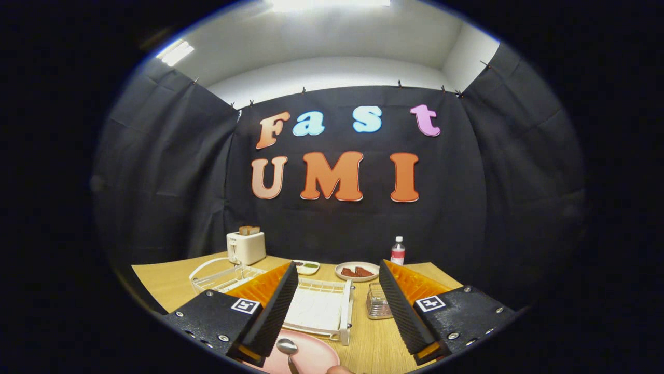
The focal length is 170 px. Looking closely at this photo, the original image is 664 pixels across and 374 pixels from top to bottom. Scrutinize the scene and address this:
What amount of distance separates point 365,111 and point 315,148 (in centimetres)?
41.9

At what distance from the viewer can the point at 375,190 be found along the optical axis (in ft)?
2.826

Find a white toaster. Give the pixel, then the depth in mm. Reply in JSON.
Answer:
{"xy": [246, 247], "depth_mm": 623}

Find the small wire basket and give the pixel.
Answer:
(377, 302)

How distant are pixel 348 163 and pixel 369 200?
9.96 inches

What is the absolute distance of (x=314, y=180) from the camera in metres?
0.935

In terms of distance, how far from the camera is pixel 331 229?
878 millimetres

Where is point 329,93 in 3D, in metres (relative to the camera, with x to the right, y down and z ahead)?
(-0.060, -0.824, 1.024)

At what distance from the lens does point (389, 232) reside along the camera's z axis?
0.817 metres

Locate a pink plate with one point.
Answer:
(314, 358)

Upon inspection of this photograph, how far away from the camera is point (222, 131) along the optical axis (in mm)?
1027

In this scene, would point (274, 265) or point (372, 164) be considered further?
point (372, 164)

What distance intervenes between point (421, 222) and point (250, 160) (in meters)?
1.156

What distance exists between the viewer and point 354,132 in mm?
934

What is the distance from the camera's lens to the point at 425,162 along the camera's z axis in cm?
82.7

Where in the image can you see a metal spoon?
(287, 347)

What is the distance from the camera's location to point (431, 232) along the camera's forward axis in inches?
30.32

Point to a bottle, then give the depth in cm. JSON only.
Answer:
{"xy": [398, 251], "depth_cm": 61.9}

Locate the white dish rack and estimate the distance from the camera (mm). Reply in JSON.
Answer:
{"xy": [319, 310], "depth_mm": 340}

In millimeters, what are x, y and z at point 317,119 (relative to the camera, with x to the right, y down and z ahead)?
(-128, -553, 999)

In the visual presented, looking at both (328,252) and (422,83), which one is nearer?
(328,252)

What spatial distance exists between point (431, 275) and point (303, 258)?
0.670m
